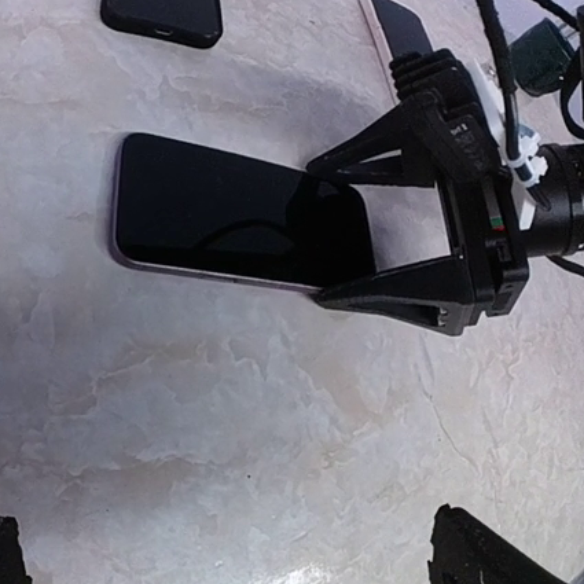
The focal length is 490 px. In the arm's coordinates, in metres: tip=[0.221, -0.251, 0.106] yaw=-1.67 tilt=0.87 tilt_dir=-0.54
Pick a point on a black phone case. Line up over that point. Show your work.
Black phone case: pixel (162, 6)
Where the gripper would land: (113, 503)
Error right in the picture ≈ 0.008 m
Error up in the picture ≈ 0.266 m
Picture right, in the arm's axes = (cos(yaw), sin(yaw)) = (cos(-1.67), sin(-1.67)) = (-0.099, -0.995)
Picture up, in the arm's axes = (-sin(yaw), cos(yaw)) = (0.995, -0.099)
Move = error right × picture right + error up × picture up = 0.008 × (-0.099, -0.995) + 0.266 × (0.995, -0.099) = (0.264, -0.034) m
New position = tip + move = (0.221, -0.251) + (0.264, -0.034) = (0.485, -0.285) m
Distance to move = √(0.264² + (-0.034)²) = 0.266 m
Already lined up (within 0.02 m)? 0.266 ≥ 0.02, so no
